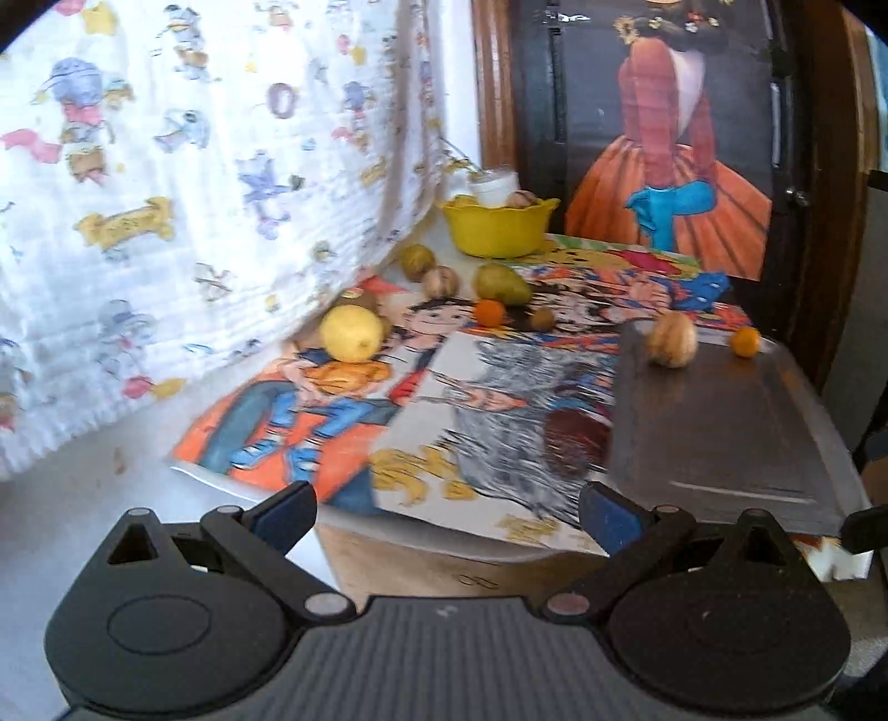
From the camera's angle, does the brown fruit at <670, 341> head right if it's pushed away from the yellow fruit at <353, 334>?
1) no
2) yes
Answer: 2) yes
Suppose a coordinate system puts the yellow fruit at <353, 334> at a lower x than the brown fruit at <670, 341>. Toward which image side, left or right, does x increase?
1) right
2) left
Answer: 1) right
